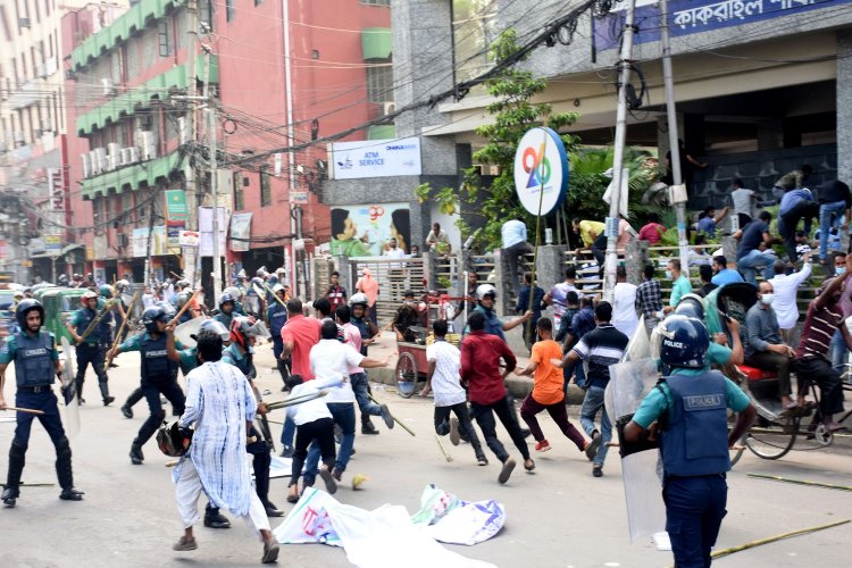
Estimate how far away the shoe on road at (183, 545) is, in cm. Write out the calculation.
Edges: (172, 546), (198, 546)
Real size ≈ 18.5 cm
Size in the image = 198 − 172 = 26 px
Focal length ≈ 1010 px
Distance = focal length × real size / size in the image = 1010 × 18.5 / 26 = 718.7 cm
